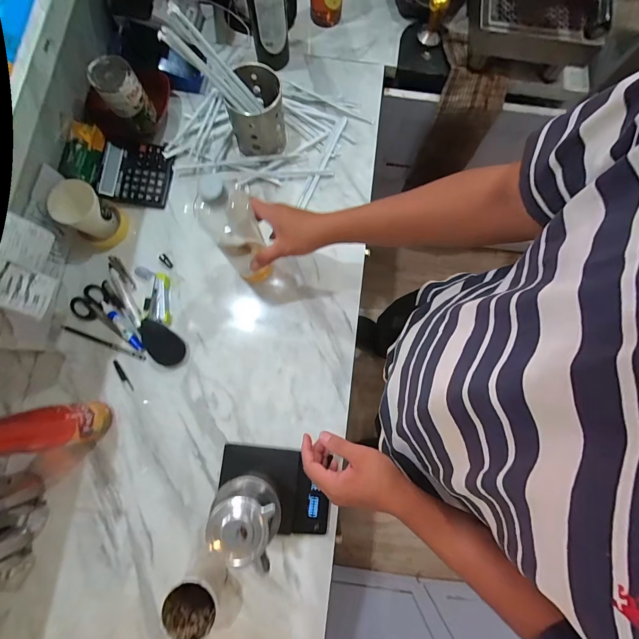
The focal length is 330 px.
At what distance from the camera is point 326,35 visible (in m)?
0.732

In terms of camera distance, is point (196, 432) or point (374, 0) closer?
point (196, 432)

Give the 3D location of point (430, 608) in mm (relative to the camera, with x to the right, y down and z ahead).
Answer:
(367, 951, 1083)

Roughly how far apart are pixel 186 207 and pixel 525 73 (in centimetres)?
76.6

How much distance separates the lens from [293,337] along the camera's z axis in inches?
24.05

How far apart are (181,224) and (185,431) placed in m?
0.389

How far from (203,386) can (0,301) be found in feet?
0.974

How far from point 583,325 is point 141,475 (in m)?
0.643

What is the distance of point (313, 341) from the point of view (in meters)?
0.611

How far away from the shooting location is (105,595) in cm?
50.9

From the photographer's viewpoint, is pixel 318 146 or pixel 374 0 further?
pixel 374 0

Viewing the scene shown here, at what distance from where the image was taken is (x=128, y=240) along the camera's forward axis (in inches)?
24.43

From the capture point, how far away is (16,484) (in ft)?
1.684

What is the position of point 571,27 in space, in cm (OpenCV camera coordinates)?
(48.3, -55.9, 62.9)

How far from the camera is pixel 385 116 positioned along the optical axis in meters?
0.797

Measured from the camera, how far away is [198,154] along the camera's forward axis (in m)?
0.664

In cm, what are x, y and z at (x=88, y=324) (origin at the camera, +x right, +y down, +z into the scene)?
(-42.0, 1.0, 59.6)

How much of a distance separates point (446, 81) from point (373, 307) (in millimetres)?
857

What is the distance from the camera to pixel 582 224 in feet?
0.776

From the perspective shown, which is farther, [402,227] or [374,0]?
[374,0]

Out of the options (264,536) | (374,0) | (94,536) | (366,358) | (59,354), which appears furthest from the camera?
(366,358)

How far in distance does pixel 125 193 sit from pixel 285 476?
0.598 metres

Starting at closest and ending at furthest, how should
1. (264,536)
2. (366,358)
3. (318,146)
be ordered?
(264,536) < (318,146) < (366,358)
